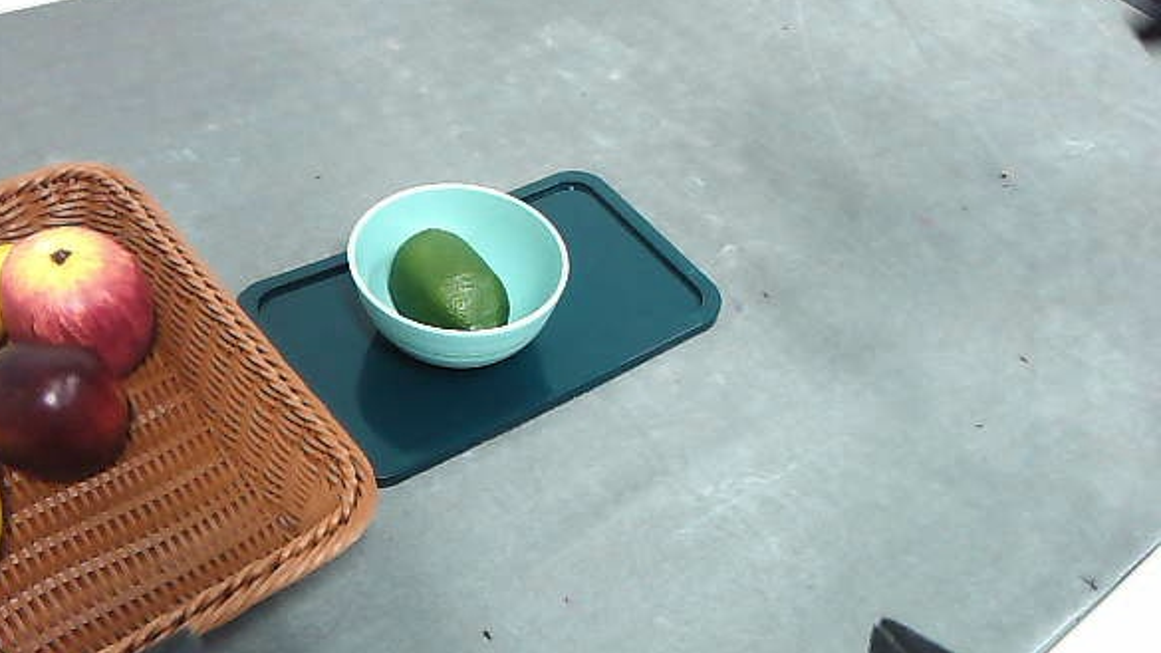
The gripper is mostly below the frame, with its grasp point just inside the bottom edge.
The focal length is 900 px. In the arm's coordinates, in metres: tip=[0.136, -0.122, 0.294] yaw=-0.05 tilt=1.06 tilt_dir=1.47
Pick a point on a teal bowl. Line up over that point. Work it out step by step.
Teal bowl: pixel (530, 253)
Spot straight below the gripper: below the picture
Gap right in the picture ≈ 0.013 m
Gap up in the picture ≈ 0.362 m
Picture right, in the arm's axes = (cos(yaw), sin(yaw)) = (cos(-0.05), sin(-0.05)) = (0.999, -0.050)
Picture up, in the arm's axes = (-sin(yaw), cos(yaw)) = (0.050, 0.999)
Move = gap right * picture right + gap up * picture up = 0.013 * (0.999, -0.050) + 0.362 * (0.050, 0.999) = (0.031, 0.361) m
Goal = tip + move = (0.136, -0.122) + (0.031, 0.361) = (0.167, 0.239) m
Distance to move = sqrt(0.031^2 + 0.361^2) = 0.362 m
Already lined up (within 0.02 m)? 0.362 >= 0.02, so no
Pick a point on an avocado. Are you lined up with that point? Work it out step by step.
Avocado: pixel (451, 280)
Spot straight below the gripper: below the picture
Gap right in the picture ≈ -0.032 m
Gap up in the picture ≈ 0.330 m
Picture right, in the arm's axes = (cos(yaw), sin(yaw)) = (cos(-0.05), sin(-0.05)) = (0.999, -0.050)
Picture up, in the arm's axes = (-sin(yaw), cos(yaw)) = (0.050, 0.999)
Move = gap right * picture right + gap up * picture up = -0.032 * (0.999, -0.050) + 0.330 * (0.050, 0.999) = (-0.015, 0.331) m
Goal = tip + move = (0.136, -0.122) + (-0.015, 0.331) = (0.121, 0.209) m
Distance to move = sqrt((-0.015)^2 + 0.331^2) = 0.331 m
Lined up (within 0.02 m)? 0.331 >= 0.02, so no
